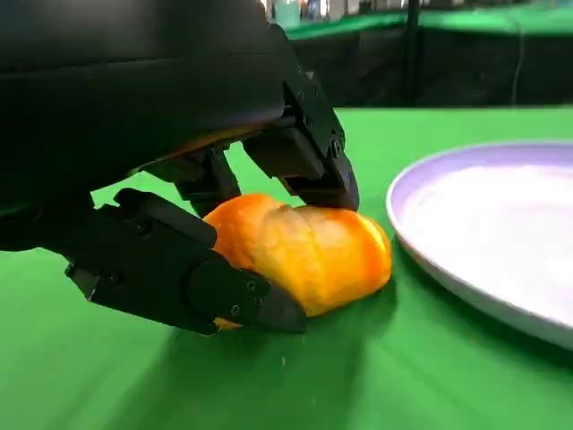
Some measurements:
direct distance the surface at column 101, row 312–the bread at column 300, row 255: 11.7 centimeters
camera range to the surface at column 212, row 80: 7.3 centimeters
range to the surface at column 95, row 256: 8.5 centimeters
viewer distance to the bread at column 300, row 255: 14.2 centimeters
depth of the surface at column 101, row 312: 18.4 centimeters
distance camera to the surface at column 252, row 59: 8.0 centimeters
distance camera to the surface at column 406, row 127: 43.3 centimeters
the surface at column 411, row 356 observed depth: 13.9 centimeters
